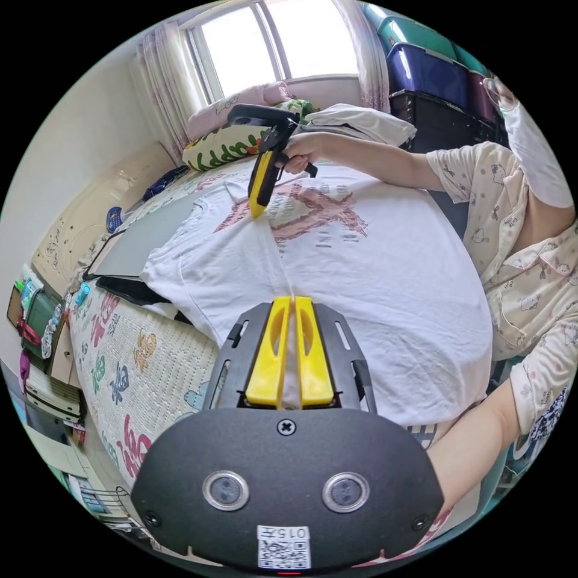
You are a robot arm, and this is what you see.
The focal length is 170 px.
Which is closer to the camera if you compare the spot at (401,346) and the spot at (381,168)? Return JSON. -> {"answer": "spot at (401,346)"}
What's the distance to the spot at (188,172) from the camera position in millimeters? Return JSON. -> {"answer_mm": 1848}
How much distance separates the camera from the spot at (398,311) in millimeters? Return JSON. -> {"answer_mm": 230}
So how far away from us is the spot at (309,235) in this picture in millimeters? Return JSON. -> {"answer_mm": 362}
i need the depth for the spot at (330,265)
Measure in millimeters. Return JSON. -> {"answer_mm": 305}
